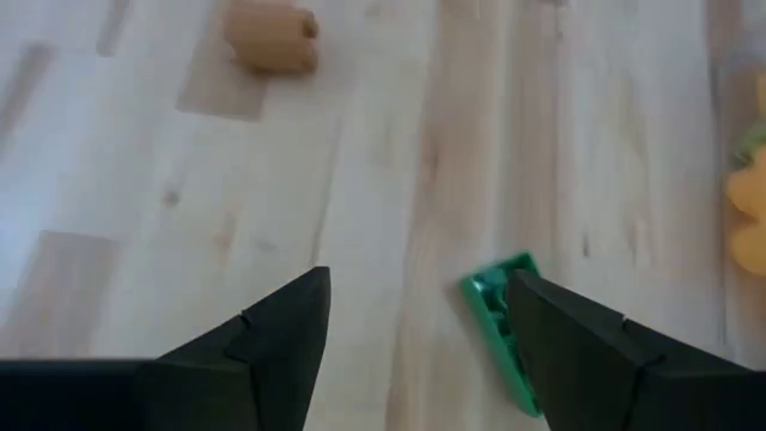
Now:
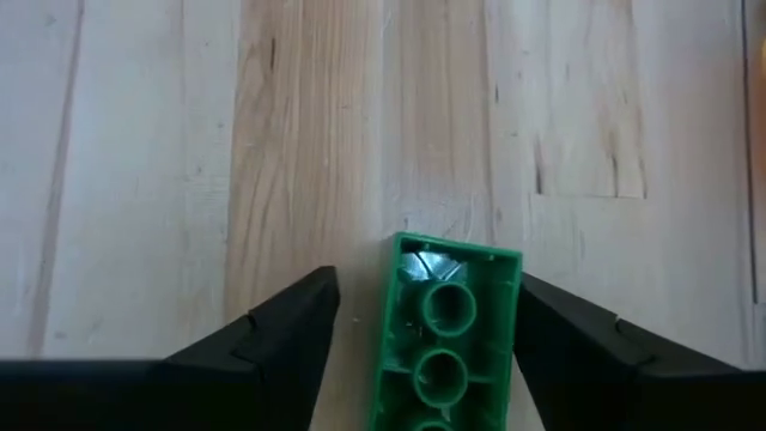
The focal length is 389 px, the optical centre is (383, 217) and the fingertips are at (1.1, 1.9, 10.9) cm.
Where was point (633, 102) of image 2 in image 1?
[646, 207]
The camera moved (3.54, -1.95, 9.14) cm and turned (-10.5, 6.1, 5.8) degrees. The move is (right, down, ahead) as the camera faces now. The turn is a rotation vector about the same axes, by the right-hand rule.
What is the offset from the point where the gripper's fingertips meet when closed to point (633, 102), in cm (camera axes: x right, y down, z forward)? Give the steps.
Match in image 1: (646, 207)
Lens distortion: small
With the camera's turn undone = (646, 207) rotated by (10.5, -6.1, -5.8) degrees = (590, 114)
Disparity in x = 590 - 633 = -43 px
Pixels from centre = 590 - 383 = 207 px
Depth = (focal length * move right - pixels from centre * move ahead) / disparity = (389 * 3.54 - 207 * 9.14) / (-43) = (1377.06 - 1891.98) / (-43) = -514.92 / (-43) = 12.0 cm
Right of the camera ≈ 7.9 cm
Down from the camera ≈ -3.6 cm
From the fingertips = (right, down, depth) - fingertips = (7.9, -3.6, 12.0) - (1.1, 1.9, 10.9) = (6.8, -5.5, 1.1) cm
Is that point where the fingertips would close? no
